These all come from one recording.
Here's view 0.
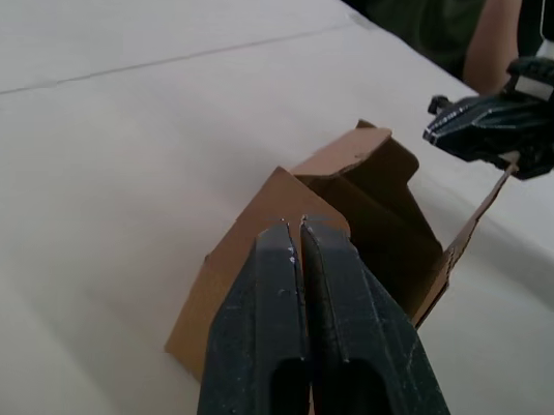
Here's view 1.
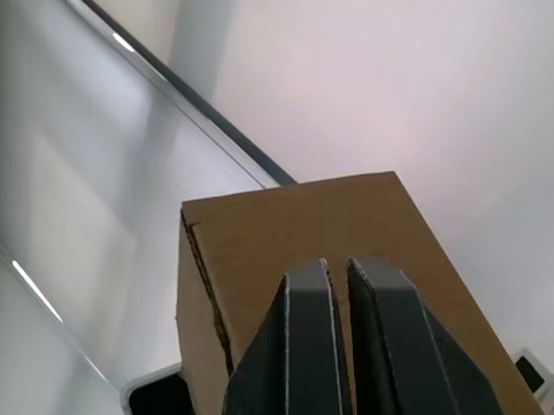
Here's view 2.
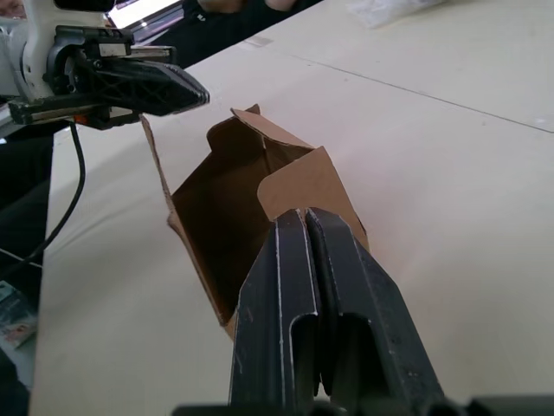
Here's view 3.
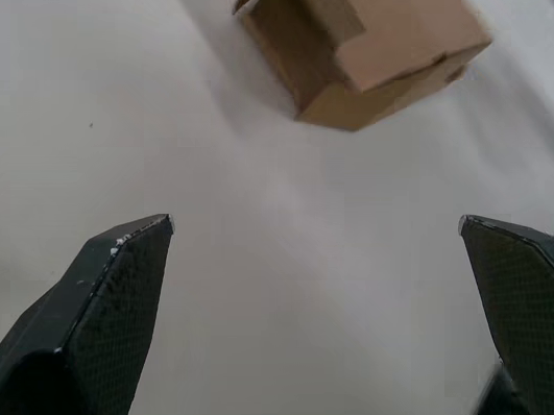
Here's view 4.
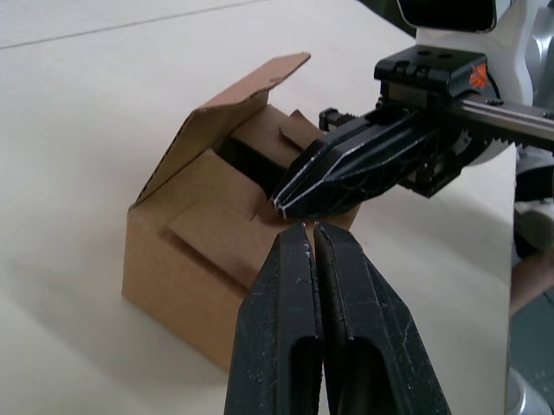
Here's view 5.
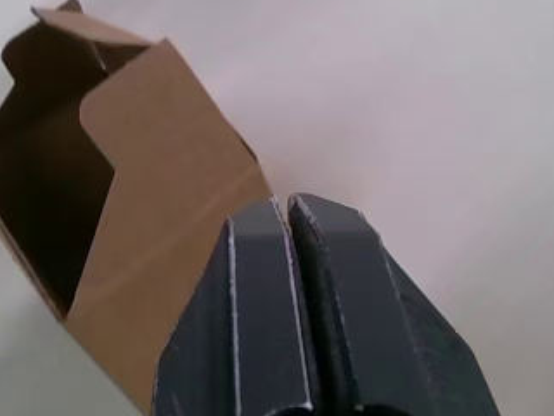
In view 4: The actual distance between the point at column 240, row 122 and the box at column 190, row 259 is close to 7.2 centimeters.
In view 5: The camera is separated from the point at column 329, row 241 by 7.7 centimeters.
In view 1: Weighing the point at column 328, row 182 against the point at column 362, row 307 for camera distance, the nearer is the point at column 362, row 307.
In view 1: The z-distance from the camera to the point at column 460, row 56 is 68.9 centimeters.
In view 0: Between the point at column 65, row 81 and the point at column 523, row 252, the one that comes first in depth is the point at column 65, row 81.
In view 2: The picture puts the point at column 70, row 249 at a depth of 30.4 centimeters.
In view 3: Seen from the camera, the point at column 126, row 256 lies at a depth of 7.1 centimeters.
